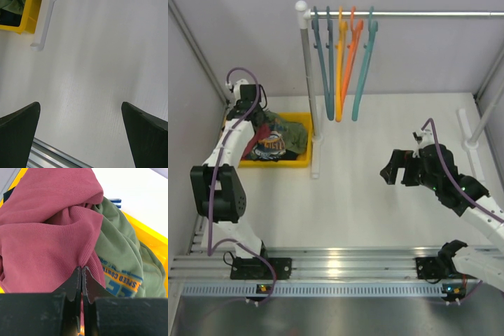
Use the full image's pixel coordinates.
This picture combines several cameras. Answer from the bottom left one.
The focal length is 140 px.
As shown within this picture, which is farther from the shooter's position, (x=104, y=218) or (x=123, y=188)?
(x=123, y=188)

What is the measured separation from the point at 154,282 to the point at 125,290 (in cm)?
9.0

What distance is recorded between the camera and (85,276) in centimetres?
11.0

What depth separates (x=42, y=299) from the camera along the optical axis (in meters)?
0.03

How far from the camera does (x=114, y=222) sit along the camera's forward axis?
0.20m

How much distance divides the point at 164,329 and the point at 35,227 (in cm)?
15.4

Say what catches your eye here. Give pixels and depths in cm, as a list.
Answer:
- yellow bin (163, 250): 29.0 cm
- olive-green printed garment (121, 245): 17.6 cm

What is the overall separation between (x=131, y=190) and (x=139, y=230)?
119 millimetres

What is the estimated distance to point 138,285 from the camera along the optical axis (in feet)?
0.55

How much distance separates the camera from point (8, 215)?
0.18 meters

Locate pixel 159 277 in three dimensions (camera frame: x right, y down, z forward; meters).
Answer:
(0.132, 0.045, 0.240)

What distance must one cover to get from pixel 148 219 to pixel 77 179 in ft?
0.74

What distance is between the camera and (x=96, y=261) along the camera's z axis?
15.2 centimetres

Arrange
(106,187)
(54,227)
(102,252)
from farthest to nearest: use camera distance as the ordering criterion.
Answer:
1. (106,187)
2. (102,252)
3. (54,227)

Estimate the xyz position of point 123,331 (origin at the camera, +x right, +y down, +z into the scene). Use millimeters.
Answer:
(8, 17, 29)

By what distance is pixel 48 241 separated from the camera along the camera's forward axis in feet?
0.51

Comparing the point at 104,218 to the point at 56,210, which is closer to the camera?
the point at 56,210

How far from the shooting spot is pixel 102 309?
0.104ft
